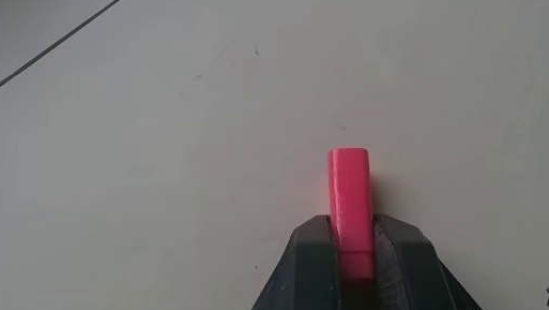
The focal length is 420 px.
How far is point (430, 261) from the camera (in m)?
0.074
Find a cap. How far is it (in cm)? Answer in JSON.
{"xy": [351, 211], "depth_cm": 9.5}
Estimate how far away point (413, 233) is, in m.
0.085
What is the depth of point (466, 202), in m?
0.107
